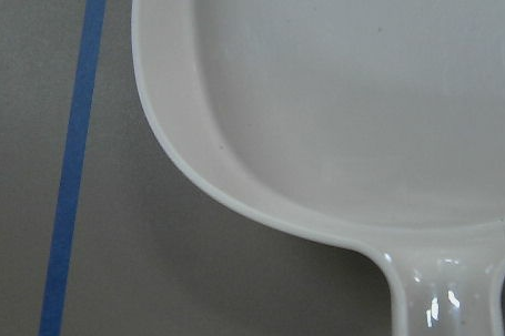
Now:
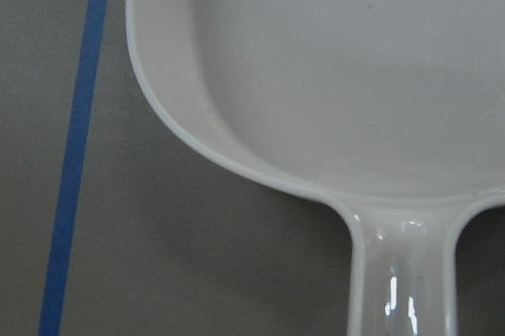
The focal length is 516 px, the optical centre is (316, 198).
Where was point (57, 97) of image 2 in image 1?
[55, 103]
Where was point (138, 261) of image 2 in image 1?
[138, 273]
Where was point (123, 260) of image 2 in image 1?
[123, 272]
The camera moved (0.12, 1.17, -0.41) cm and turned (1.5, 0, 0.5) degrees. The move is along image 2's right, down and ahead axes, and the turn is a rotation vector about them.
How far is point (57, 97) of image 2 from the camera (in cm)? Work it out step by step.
In image 1: (55, 103)
Lens distortion: small
Corrected for the turn = (55, 103) rotated by (-1.5, 0, -0.5) degrees = (55, 119)
Parallax in y = 119 − 97 = 22 px
Pixels from centre = 119 − 198 = -79 px
Depth = (focal length × move down − pixels from centre × move ahead) / parallax = (516 × 1.17 − (-79) × (-0.41)) / 22 = (603.72 − 32.39) / 22 = 571.33 / 22 = 26.0 cm
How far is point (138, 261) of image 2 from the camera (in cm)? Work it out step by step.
In image 1: (138, 273)
Lens distortion: small
Corrected for the turn = (138, 273) rotated by (-1.5, 0, -0.5) degrees = (138, 288)
Parallax in y = 288 − 261 = 27 px
Pixels from centre = 288 − 198 = 90 px
Depth = (focal length × move down − pixels from centre × move ahead) / parallax = (516 × 1.17 − 90 × (-0.41)) / 27 = (603.72 − (-36.9)) / 27 = 640.62 / 27 = 23.7 cm
